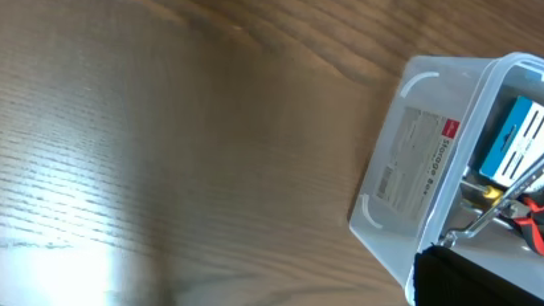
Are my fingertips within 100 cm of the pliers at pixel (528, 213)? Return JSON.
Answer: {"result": true}
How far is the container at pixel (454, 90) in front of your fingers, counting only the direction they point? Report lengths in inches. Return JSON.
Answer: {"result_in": 8.1}
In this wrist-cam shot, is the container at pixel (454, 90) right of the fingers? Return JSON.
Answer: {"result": true}
